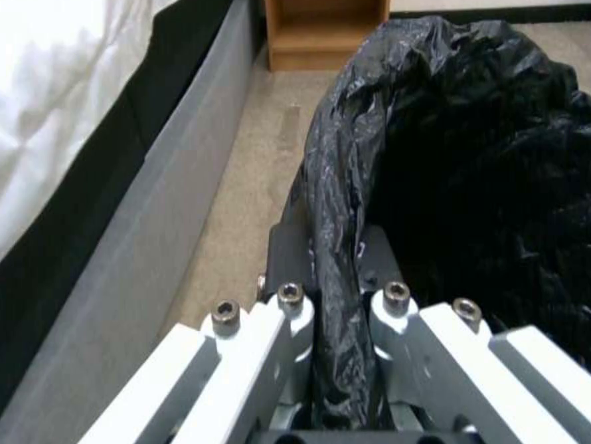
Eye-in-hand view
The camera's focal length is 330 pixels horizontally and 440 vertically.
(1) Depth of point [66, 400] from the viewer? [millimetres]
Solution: The camera is 365mm from point [66, 400].
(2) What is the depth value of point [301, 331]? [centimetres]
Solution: 9.0cm or so.
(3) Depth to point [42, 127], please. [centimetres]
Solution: I'd say 25.9cm.
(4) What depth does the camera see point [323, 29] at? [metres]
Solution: 1.188m, roughly.
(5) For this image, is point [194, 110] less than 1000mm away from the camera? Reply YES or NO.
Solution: YES
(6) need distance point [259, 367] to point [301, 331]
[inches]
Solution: 0.8in or so.
